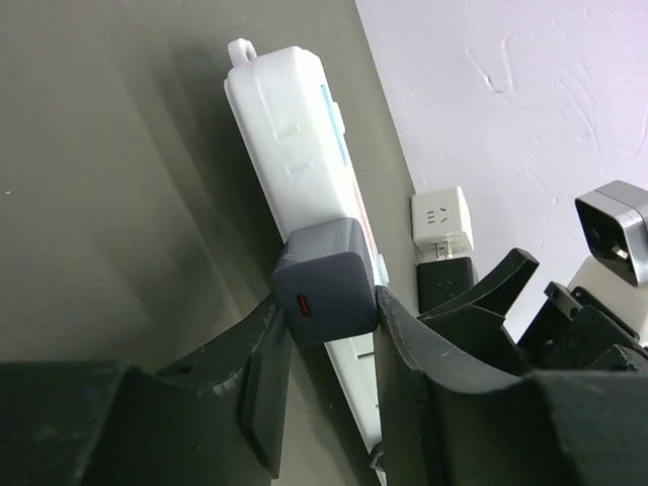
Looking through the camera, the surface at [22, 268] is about 9.1 cm away.
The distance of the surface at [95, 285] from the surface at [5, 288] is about 2.1 cm.
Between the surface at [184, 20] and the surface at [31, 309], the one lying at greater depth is the surface at [184, 20].
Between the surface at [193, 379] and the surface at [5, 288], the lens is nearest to the surface at [193, 379].
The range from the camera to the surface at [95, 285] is 10.6 cm.
